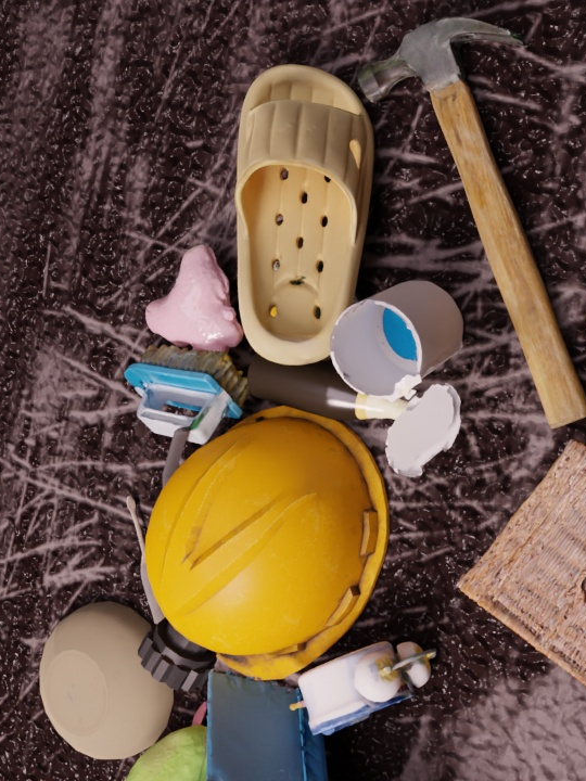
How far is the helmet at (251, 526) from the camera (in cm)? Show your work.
Edges: (271, 407), (271, 679)
Real span across the line of sight ≈ 22.6 cm
Apparent span = 679 - 407 = 272 px
Focal length ≈ 1000 px
Depth = focal length · real span / apparent span = 1000 · 22.6 / 272 = 83.1 cm
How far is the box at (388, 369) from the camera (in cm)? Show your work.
Edges: (407, 280), (407, 477)
Real span across the line of sight ≈ 14.7 cm
Apparent span = 477 - 280 = 197 px
Depth = focal length · real span / apparent span = 1000 · 14.7 / 197 = 74.6 cm
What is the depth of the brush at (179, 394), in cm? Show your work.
Edges: (125, 380), (247, 380)
Real span across the line of sight ≈ 10.7 cm
Apparent span = 247 - 125 = 122 px
Depth = focal length · real span / apparent span = 1000 · 10.7 / 122 = 87.7 cm
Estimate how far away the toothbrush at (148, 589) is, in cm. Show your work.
Edges: (134, 500), (153, 676)
Real span across the line of sight ≈ 16.7 cm
Apparent span = √((153 - 134)² + (676 - 500)²) = 177 px
Depth = focal length · real span / apparent span = 1000 · 16.7 / 177 = 94.4 cm
